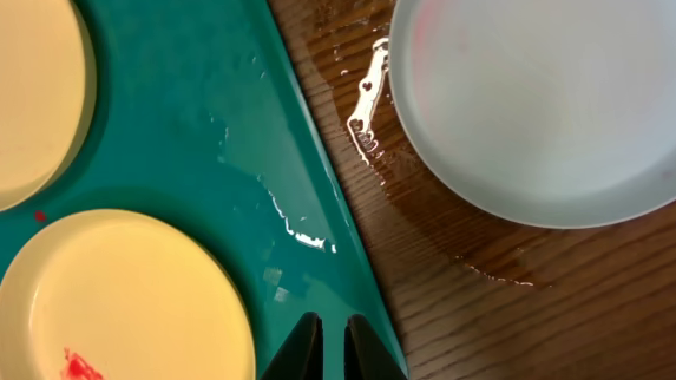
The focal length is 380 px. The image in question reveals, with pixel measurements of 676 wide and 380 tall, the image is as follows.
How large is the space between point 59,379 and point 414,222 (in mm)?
275

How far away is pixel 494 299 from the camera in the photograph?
229 mm

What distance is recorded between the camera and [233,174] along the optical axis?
0.244 meters

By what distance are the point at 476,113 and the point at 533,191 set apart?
0.056 metres

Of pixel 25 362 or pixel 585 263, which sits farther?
pixel 25 362

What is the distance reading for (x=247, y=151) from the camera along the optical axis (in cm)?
24.2

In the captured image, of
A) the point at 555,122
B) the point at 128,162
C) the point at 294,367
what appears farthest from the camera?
the point at 128,162

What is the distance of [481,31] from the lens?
0.219m

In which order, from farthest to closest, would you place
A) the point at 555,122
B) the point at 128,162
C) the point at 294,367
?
the point at 128,162, the point at 555,122, the point at 294,367

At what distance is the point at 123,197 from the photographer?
25.5 centimetres

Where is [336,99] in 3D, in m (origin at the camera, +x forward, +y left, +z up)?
(0.235, 0.001, 0.055)

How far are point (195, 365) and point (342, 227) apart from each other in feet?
0.455

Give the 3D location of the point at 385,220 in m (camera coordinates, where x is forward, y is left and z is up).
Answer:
(0.235, -0.029, -0.018)

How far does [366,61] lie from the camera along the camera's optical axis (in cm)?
23.2

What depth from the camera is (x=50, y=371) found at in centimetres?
26.8

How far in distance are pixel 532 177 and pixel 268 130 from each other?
16.0cm

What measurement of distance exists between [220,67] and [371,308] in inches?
7.02

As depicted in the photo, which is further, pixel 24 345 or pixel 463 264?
pixel 24 345

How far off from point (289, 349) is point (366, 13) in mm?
210

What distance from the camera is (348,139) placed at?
9.25 inches

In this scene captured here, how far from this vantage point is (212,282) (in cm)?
24.6

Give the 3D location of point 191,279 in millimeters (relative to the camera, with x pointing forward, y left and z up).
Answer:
(249, 96, -59)
